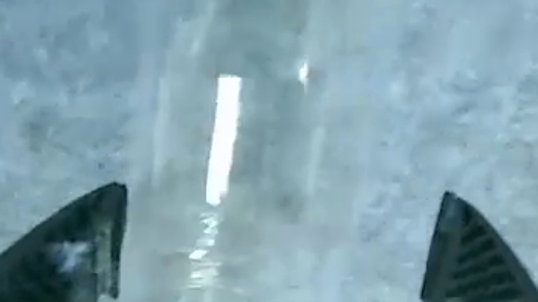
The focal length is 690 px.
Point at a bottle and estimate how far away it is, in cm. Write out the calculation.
Pixel: (271, 20)
Edge pixels: (145, 74), (374, 110)
Apparent size = sqrt((374 - 145)^2 + (110 - 74)^2) = 232 px
Physical size ≈ 4.7 cm
Depth = focal length * physical size / apparent size = 690 * 4.7 / 232 = 14.0 cm
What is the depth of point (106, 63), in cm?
13.7
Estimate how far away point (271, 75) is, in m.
0.137
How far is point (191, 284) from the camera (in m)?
0.158
